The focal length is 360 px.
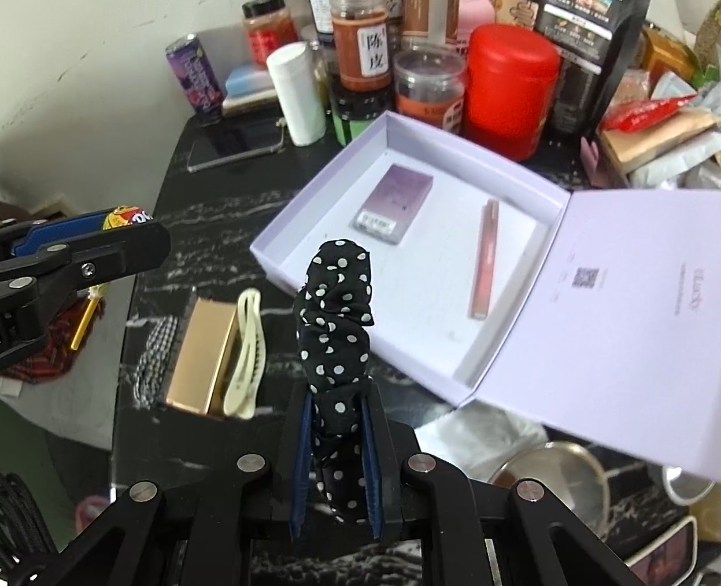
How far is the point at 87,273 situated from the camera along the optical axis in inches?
3.45

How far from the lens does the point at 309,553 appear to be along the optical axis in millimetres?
234

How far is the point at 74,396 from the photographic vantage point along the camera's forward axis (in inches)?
23.04

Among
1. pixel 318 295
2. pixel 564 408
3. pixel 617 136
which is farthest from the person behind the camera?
pixel 617 136

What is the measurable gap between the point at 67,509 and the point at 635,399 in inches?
49.49

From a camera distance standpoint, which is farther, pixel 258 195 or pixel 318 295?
pixel 258 195

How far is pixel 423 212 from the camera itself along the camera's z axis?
36.2 centimetres

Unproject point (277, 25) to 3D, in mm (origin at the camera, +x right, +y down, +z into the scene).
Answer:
(-103, -357, 368)

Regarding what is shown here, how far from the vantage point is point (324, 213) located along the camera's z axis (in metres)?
0.368

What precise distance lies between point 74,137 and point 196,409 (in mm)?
651

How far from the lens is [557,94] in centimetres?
33.6

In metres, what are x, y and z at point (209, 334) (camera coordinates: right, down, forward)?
(-0.130, 0.035, 0.288)

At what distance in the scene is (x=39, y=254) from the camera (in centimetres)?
7.0

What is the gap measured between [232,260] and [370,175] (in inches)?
7.13

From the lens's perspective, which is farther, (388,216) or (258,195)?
(258,195)

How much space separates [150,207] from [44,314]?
32.03 inches

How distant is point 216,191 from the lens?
0.415 m

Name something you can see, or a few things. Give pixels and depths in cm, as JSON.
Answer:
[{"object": "open box", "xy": [465, 394], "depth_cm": 23.8}]
